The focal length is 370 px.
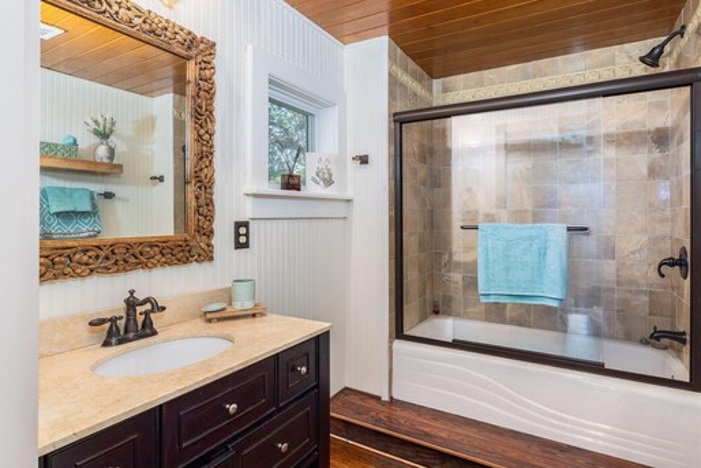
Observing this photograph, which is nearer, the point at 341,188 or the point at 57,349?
the point at 57,349

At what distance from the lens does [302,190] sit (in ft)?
7.03

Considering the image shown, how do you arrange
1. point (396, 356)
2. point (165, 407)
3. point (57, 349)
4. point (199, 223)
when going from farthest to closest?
point (396, 356)
point (199, 223)
point (57, 349)
point (165, 407)

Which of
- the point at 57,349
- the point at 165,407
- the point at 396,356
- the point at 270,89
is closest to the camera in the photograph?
the point at 165,407

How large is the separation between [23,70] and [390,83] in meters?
2.10

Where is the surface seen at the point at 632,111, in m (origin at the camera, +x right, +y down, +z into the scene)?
(1.81, -0.79, 2.22)

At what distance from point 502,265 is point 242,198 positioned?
1.47 m

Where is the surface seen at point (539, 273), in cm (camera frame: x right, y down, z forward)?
(107, 22, 204)

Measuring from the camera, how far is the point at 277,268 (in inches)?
76.5

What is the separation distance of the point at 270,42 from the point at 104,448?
1.75m

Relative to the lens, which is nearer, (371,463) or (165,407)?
(165,407)

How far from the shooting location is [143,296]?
55.4 inches

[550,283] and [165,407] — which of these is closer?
[165,407]

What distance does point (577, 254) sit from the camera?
2.18 m

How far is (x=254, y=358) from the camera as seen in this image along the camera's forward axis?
3.75 feet

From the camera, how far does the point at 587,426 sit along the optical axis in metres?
1.77

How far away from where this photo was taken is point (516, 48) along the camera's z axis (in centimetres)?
236

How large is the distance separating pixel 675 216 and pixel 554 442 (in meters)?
1.43

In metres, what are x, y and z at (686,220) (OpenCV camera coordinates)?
(1.71, -0.07, 1.77)

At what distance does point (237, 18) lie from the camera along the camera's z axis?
1700mm

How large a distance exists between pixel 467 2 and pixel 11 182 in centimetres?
208

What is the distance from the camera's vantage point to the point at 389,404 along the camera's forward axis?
7.37 feet

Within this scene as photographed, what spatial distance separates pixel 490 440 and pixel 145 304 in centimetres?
169
